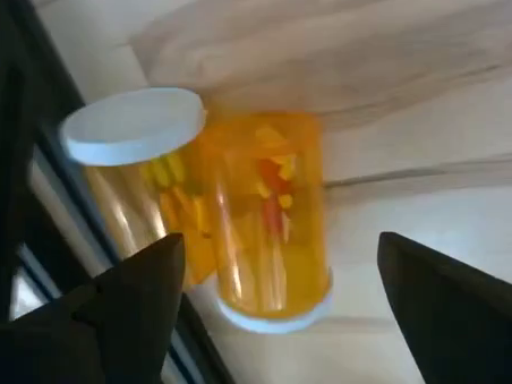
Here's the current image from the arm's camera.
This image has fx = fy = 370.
### Which would be the incorrect pick if the instruction was 'take the one on the left in this view', the white cap seen at [133, 126] or the orange pill bottle seen at [267, 213]?
the orange pill bottle

### If a tape measure were stretched from the orange pill bottle seen at [267, 213] to the white cap seen at [133, 126], which way would it unroll in the image, left or right?
left

